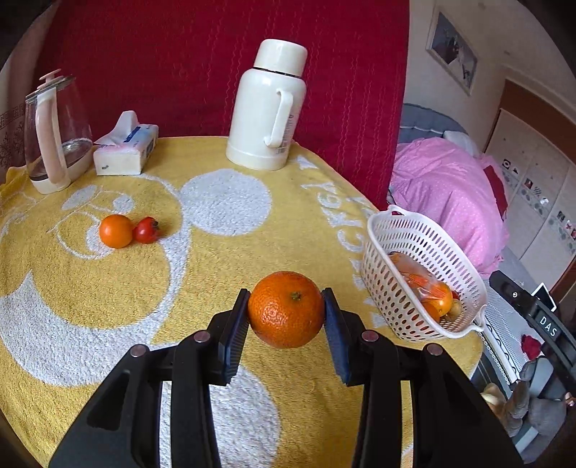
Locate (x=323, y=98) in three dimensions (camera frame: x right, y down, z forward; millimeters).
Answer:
(155, -573, 774)

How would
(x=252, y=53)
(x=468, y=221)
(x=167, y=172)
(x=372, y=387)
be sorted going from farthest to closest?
(x=468, y=221), (x=252, y=53), (x=167, y=172), (x=372, y=387)

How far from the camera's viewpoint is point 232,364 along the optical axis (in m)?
0.071

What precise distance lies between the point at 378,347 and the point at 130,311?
19.3 cm

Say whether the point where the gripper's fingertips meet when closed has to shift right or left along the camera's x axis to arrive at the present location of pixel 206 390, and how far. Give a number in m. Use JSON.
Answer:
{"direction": "left", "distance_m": 0.025}

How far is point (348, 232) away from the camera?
31.4 cm

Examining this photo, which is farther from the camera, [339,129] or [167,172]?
[339,129]

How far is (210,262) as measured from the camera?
0.218m

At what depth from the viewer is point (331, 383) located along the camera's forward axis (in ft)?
0.508

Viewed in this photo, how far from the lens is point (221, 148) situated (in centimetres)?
41.6

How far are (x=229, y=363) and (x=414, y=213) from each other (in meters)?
0.291

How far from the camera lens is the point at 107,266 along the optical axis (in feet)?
0.567

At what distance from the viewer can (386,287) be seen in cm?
19.2

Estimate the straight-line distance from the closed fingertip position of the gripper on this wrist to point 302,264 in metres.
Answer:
0.122

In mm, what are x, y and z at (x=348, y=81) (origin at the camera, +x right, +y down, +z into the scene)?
(275, -685, 768)

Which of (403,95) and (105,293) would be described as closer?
(105,293)

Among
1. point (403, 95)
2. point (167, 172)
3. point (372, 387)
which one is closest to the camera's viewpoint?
point (372, 387)

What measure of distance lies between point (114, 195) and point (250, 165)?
241 millimetres

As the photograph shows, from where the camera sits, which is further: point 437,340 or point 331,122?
point 331,122

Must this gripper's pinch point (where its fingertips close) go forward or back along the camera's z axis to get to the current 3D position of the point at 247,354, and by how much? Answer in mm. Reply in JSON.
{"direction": "forward", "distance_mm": 30}

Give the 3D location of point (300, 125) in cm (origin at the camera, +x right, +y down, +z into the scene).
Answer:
(5.8, -44.5, 79.9)

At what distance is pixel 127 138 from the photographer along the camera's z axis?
0.278 metres

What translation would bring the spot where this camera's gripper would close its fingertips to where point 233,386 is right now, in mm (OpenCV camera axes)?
(-40, 78, 7)

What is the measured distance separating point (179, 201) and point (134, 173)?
11.8 cm

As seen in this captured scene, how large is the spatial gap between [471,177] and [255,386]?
141.1 cm

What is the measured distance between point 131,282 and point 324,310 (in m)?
0.181

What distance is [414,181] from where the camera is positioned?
1.089 metres
